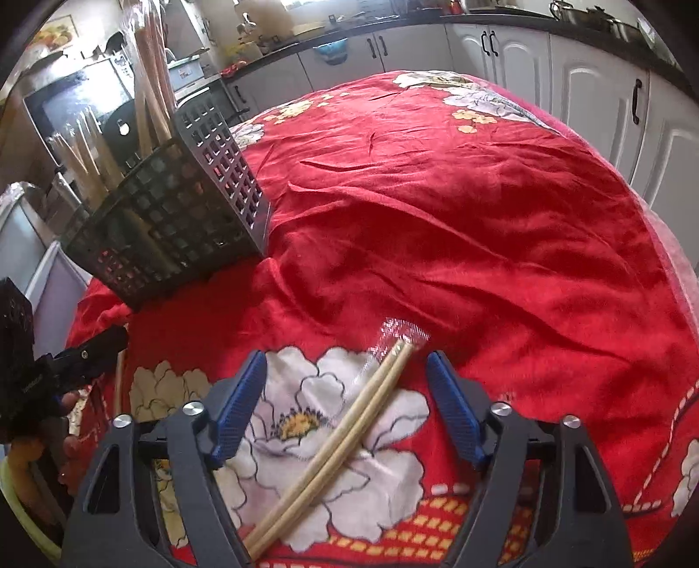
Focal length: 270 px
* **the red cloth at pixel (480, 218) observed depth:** 13 cm
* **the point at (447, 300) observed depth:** 12 cm
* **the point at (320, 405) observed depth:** 11 cm
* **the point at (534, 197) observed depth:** 13 cm
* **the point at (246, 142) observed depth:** 34 cm
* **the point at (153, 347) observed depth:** 17 cm
